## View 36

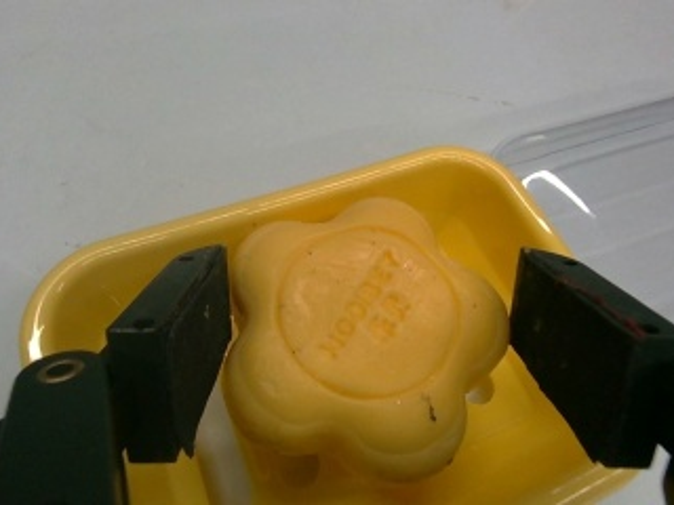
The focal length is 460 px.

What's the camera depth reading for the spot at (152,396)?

Around 2.7 inches.

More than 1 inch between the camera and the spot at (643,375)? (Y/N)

Y.

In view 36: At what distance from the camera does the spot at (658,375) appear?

About 2.8 inches from the camera.

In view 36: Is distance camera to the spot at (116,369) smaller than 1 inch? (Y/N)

N.

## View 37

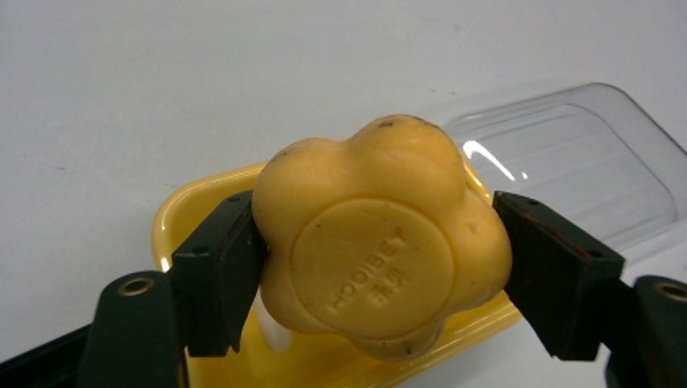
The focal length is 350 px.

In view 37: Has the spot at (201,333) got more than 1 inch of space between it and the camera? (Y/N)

Y.

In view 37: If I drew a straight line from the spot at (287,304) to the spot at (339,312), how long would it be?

Best guess: 0.5 inches.

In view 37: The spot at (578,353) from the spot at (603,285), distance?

I get 0.6 inches.

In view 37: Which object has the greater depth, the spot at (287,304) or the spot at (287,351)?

The spot at (287,351) is the farther one.

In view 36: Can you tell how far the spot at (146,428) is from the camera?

2.8 inches from the camera.

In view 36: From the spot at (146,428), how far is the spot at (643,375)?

Somewhere around 3.1 inches.

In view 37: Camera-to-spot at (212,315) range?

2.8 inches from the camera.

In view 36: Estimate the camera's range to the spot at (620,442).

Estimated at 3.0 inches.

